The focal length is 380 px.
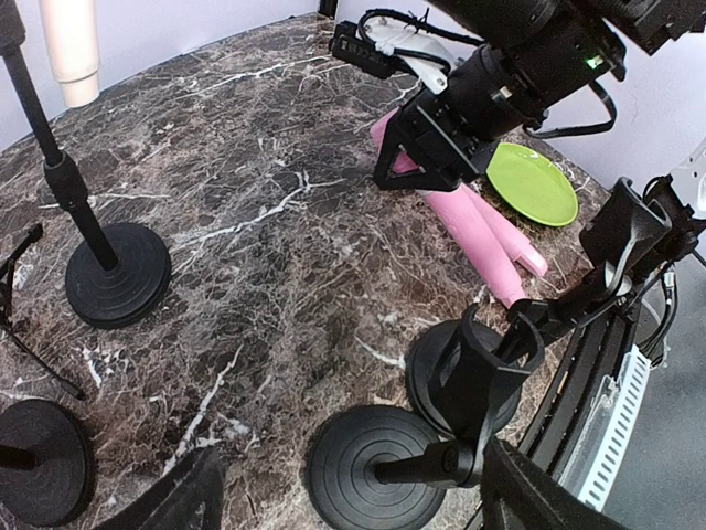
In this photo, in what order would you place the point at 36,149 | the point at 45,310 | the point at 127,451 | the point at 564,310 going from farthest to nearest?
the point at 36,149 → the point at 45,310 → the point at 127,451 → the point at 564,310

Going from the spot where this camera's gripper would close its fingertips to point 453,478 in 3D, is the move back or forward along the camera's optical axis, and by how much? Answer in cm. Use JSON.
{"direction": "forward", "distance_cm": 3.9}

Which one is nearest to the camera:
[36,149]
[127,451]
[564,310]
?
[564,310]

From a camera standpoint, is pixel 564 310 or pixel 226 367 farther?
pixel 226 367

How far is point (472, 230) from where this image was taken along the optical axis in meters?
0.370

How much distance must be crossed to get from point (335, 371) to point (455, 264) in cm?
17.1

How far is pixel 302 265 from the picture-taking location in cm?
35.5

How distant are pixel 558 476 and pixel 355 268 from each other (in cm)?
28.2

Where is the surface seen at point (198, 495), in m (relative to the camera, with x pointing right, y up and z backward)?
(-0.035, -0.055, -0.075)

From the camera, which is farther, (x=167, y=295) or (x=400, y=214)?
(x=400, y=214)

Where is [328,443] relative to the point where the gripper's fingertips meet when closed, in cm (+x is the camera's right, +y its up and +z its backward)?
(-1.4, -7.6, -16.7)

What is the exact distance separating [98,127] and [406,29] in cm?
42.0

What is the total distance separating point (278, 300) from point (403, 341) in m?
0.116

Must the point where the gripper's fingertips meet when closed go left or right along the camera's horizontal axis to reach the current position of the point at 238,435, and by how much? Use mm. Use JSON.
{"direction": "left", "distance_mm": 83}

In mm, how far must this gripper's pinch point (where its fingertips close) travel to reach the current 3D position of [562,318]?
154

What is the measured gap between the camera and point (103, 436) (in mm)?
240

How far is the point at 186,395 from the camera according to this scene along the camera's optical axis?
0.898 feet

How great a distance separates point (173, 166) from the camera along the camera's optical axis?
1.301ft

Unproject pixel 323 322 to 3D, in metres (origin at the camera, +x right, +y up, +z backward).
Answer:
(-0.017, -0.049, -0.327)

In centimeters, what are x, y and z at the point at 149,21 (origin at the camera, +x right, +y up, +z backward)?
(-31.2, 39.3, -46.5)

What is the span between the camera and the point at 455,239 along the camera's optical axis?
0.384 meters

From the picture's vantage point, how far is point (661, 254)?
0.356m

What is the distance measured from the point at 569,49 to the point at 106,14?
590 mm

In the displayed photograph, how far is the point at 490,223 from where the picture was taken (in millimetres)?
388

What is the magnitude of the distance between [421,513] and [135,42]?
2.342 ft

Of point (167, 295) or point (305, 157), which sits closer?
point (167, 295)

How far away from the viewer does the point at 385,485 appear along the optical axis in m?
0.247
